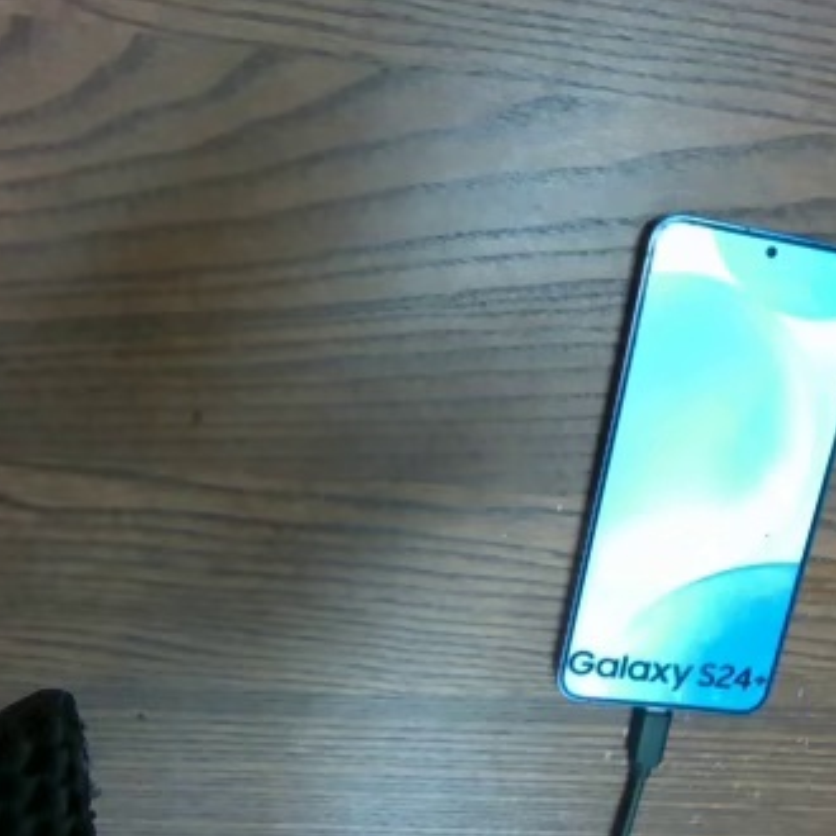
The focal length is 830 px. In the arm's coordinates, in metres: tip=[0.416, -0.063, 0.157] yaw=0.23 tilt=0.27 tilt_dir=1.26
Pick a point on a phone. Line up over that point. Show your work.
Phone: pixel (753, 300)
Going straight down, the gripper lands at: (409, 439)
Gap right in the image ~ 0.103 m
Gap up in the image ~ 0.044 m
Image right, in the arm's axes = (cos(yaw), sin(yaw)) = (cos(0.23), sin(0.23)) = (0.974, 0.228)
Image up, in the arm's axes = (-sin(yaw), cos(yaw)) = (-0.228, 0.974)
Move = gap right * image right + gap up * image up = 0.103 * (0.974, 0.228) + 0.044 * (-0.228, 0.974) = (0.090, 0.066) m
Target = tip + move = (0.416, -0.063) + (0.090, 0.066) = (0.506, 0.003) m
Distance to move = sqrt(0.090**2 + 0.066**2) = 0.112 m
Lined up before the move (within 0.02 m)? 0.112 >= 0.02, so no
